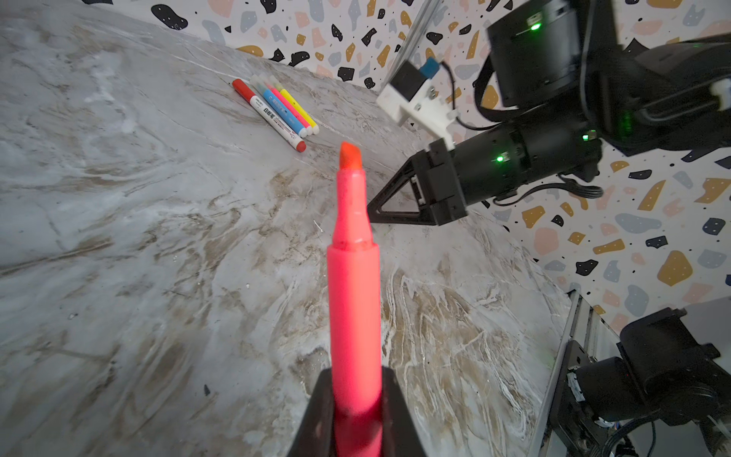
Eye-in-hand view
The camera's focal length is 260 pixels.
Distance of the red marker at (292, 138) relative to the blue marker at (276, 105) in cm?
About 8cm.
